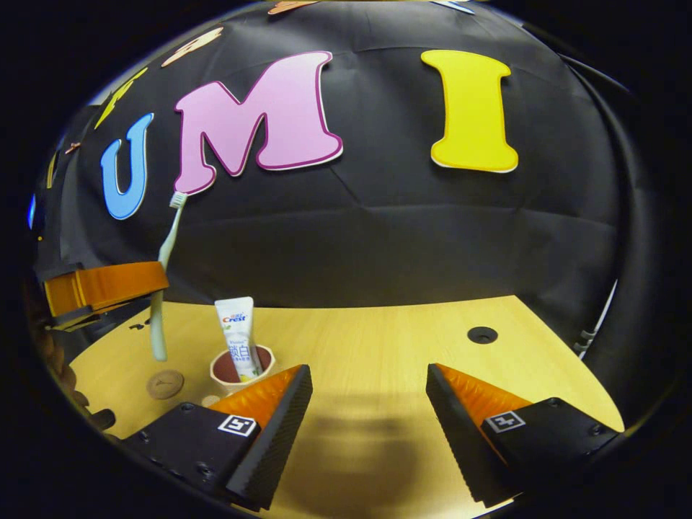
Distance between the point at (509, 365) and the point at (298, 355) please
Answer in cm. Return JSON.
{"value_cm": 31.3}

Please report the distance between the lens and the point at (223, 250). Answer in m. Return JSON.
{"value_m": 0.455}

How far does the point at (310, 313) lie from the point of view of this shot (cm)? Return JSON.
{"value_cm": 47.0}

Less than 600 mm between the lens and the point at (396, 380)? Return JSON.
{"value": true}

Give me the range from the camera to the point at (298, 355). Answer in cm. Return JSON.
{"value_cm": 33.5}

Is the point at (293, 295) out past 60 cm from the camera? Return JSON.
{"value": false}

